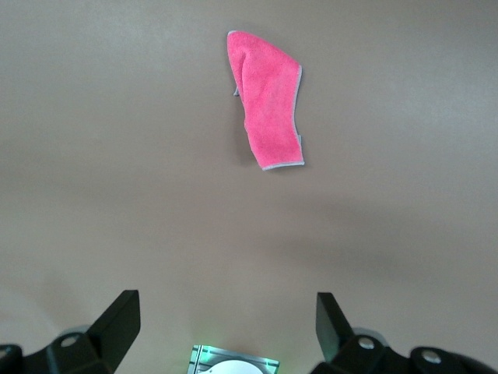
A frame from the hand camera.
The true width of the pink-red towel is 9.5cm.
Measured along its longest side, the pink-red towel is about 21.0cm.
